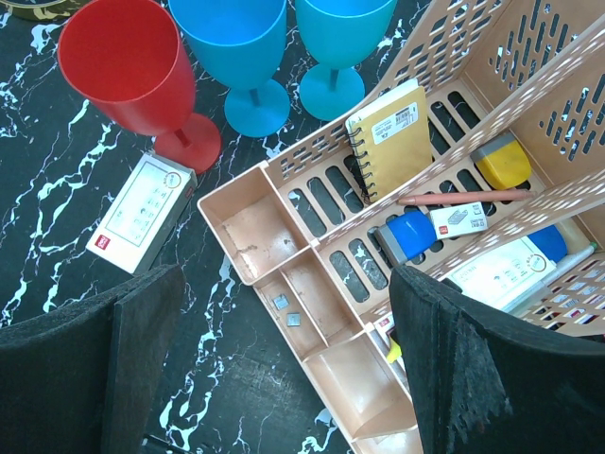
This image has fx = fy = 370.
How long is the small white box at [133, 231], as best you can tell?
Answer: 11.5 cm
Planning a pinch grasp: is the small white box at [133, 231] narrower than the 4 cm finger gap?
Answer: nope
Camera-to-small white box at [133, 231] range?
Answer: 36.1 cm
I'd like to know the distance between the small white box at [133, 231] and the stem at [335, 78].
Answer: 25.9 cm
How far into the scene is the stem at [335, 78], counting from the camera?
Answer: 39.4 cm
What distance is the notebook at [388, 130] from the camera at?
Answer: 34.0 cm
